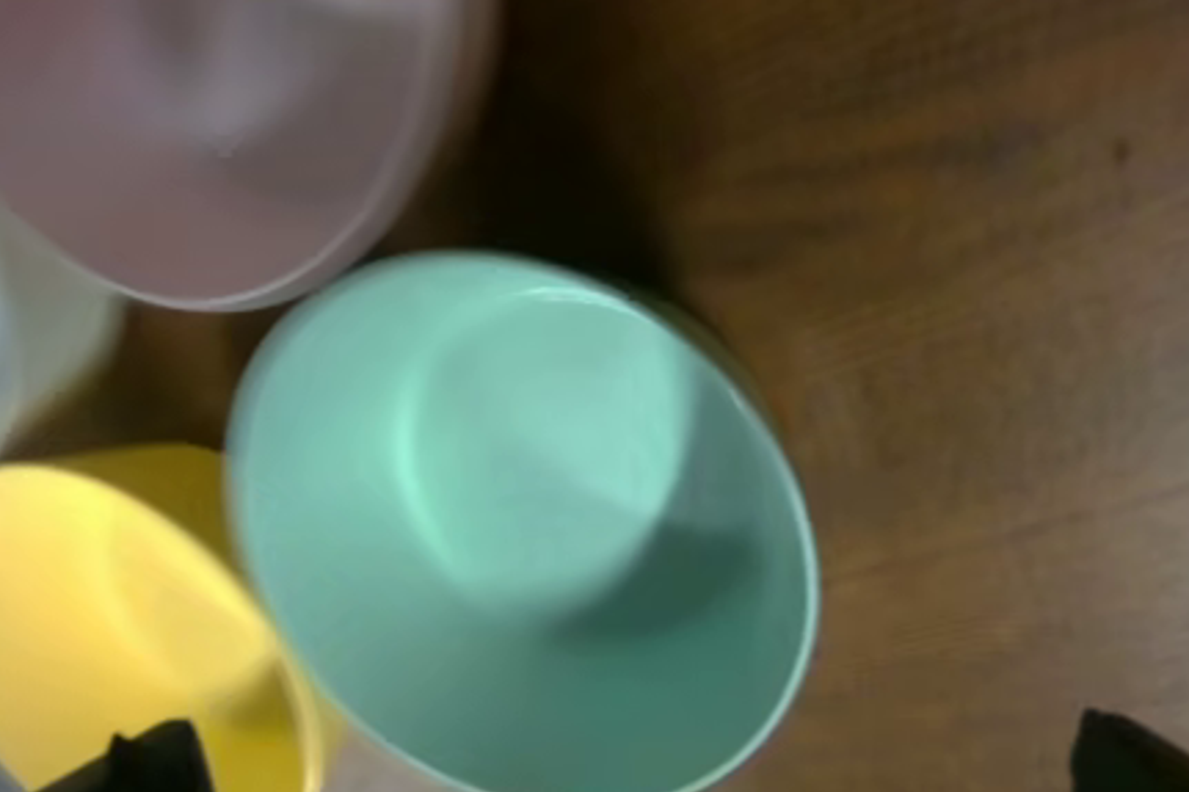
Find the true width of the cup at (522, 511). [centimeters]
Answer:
12.2
